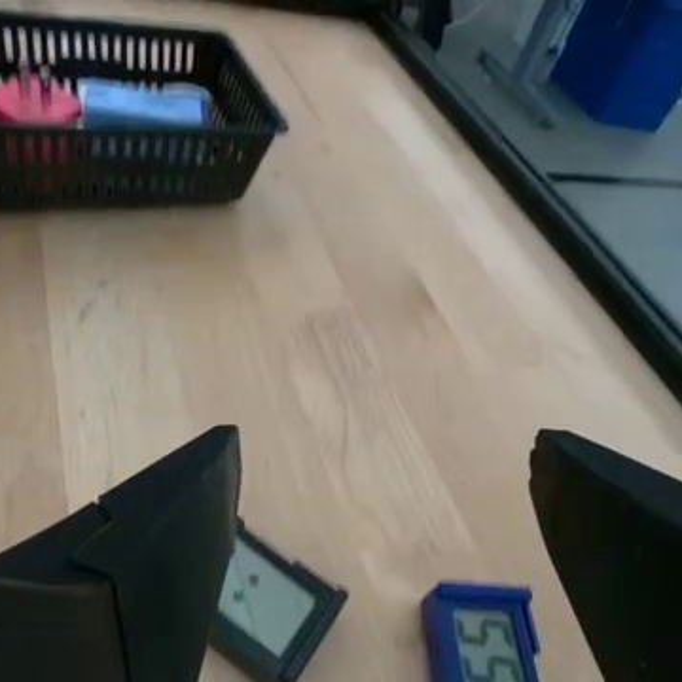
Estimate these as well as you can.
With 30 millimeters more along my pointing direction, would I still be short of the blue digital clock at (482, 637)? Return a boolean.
True

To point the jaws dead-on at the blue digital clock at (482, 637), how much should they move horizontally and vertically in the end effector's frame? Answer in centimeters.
Go 4 centimeters to the right and 10 centimeters down.

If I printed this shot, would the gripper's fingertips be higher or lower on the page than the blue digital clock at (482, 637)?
The gripper's fingertips are higher in the shot.

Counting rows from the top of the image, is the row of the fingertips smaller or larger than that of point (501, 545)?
The row number is smaller for the fingertips.

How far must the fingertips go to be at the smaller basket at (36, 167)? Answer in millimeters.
My estimate: 231 millimeters.

